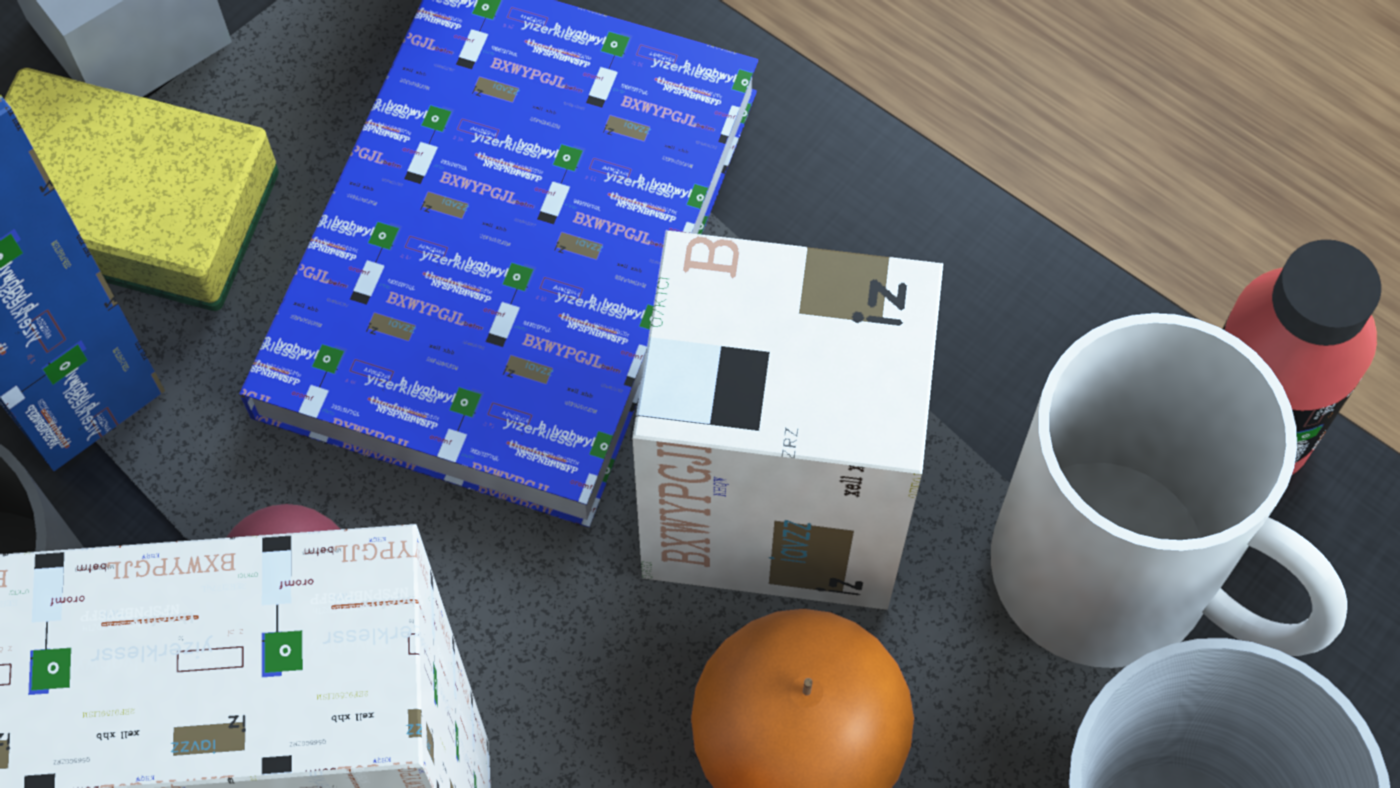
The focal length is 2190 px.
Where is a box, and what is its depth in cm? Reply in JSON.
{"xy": [783, 417], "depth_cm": 62.9}
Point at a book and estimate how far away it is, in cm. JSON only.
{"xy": [503, 248], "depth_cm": 76.5}
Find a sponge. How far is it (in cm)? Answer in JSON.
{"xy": [149, 183], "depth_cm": 76.7}
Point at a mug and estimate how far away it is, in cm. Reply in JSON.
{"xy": [1157, 470], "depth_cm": 74.3}
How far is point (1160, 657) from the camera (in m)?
0.64
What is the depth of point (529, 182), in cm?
77.6
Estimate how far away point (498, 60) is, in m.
0.80
